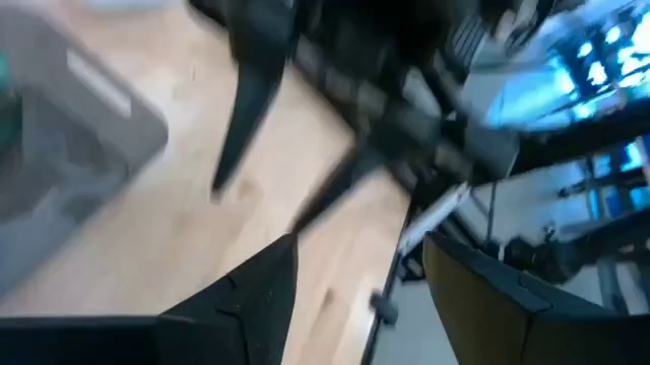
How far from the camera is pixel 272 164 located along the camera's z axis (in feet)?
1.400

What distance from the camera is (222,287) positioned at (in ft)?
0.225

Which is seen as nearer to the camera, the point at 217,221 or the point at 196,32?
the point at 217,221

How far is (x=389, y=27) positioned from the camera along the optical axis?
0.485 ft

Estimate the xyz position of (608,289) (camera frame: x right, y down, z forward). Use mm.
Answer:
(2717, 1001, 3145)

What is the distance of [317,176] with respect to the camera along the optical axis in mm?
472

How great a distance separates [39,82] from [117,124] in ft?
0.238

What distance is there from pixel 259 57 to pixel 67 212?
24.2cm

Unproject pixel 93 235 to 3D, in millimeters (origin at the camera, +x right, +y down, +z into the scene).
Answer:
(-199, 43, 278)

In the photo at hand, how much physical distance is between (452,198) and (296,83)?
0.315 meters

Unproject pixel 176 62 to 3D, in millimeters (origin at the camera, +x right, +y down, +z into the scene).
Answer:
(-176, -144, 381)

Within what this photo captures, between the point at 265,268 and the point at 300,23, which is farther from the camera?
the point at 300,23

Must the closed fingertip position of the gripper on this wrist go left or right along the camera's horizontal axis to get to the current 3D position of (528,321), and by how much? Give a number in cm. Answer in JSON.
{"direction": "right", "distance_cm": 2.6}

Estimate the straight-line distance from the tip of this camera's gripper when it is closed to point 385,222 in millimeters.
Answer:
443

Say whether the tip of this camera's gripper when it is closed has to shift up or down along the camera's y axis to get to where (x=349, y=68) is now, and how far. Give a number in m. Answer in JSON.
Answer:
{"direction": "up", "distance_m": 0.076}

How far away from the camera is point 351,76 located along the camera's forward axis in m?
0.160

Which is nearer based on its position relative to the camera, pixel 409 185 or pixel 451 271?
pixel 451 271

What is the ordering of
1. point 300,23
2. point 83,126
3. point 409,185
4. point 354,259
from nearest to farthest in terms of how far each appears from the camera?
point 300,23, point 83,126, point 354,259, point 409,185

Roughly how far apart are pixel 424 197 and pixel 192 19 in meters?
0.452

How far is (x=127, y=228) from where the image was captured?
0.296 m

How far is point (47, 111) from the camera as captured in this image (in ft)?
0.927

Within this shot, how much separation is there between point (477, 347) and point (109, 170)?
329mm

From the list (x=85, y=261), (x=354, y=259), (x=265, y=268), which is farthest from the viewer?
(x=354, y=259)

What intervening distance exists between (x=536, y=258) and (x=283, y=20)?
0.676 metres

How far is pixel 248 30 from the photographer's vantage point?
13.3 cm

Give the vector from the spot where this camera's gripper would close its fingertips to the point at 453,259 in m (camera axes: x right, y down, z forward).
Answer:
(0.022, 0.000, -0.025)

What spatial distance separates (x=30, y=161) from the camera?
0.265 metres
